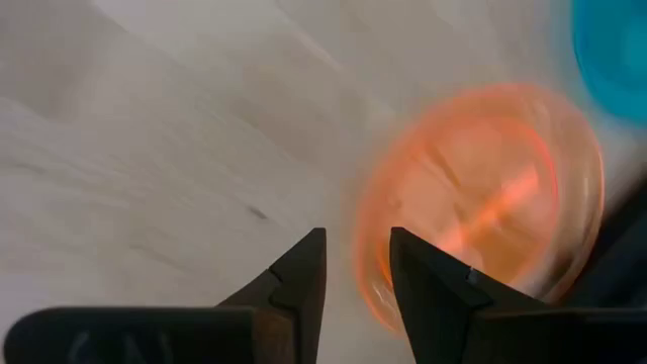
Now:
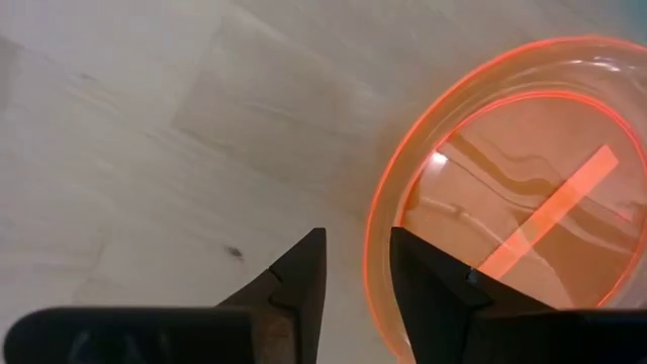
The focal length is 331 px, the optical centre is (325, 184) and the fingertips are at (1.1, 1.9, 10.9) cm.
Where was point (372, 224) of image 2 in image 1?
[365, 207]
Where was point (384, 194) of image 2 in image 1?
[377, 185]
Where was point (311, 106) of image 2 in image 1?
[337, 111]
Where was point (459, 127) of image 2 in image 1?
[435, 141]
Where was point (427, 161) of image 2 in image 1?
[410, 164]
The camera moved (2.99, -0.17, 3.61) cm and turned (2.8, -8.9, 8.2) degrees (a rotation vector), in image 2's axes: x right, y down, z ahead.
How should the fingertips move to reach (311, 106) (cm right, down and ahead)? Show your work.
Same point in image 1: (337, 111)
Lens distortion: small
Corrected for the turn = (337, 111) rotated by (-2.8, 8.9, -8.2) degrees = (379, 122)
Shift in x = 379 − 311 = 68 px
Pixels from centre = 379 − 325 = 54 px
Depth = (focal length × move right − pixels from centre × move ahead) / shift = (331 × 2.99 − 54 × 3.61) / 68 = (989.69 − 194.94) / 68 = 794.75 / 68 = 11.7 cm
Right of the camera = (x − centre x) × depth / focal length = (311 − 325) × 11.7 / 331 = -0.5 cm
Down from the camera = (y − centre y) × depth / focal length = (106 − 184) × 11.7 / 331 = -2.8 cm
Offset = (right, down, depth) − fingertips = (-0.5, -2.8, 11.7) − (1.1, 1.9, 10.9) = (-1.6, -4.7, 0.8) cm
Between the fingers? no
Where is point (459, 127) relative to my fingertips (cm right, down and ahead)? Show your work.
Same point in image 1: (435, 141)
Lens distortion: small
Corrected for the turn = (435, 141) rotated by (-2.8, 8.9, -8.2) degrees = (488, 135)
Shift in x = 488 − 459 = 29 px
Pixels from centre = 488 − 325 = 163 px
Depth = (focal length × move right − pixels from centre × move ahead) / shift = (331 × 2.99 − 163 × 3.61) / 29 = (989.69 − 588.43) / 29 = 401.26 / 29 = 13.8 cm
Right of the camera = (x − centre x) × depth / focal length = (459 − 325) × 13.8 / 331 = 5.6 cm
Down from the camera = (y − centre y) × depth / focal length = (127 − 184) × 13.8 / 331 = -2.4 cm
Offset = (right, down, depth) − fingertips = (5.6, -2.4, 13.8) − (1.1, 1.9, 10.9) = (4.5, -4.3, 2.9) cm
Between the fingers? no
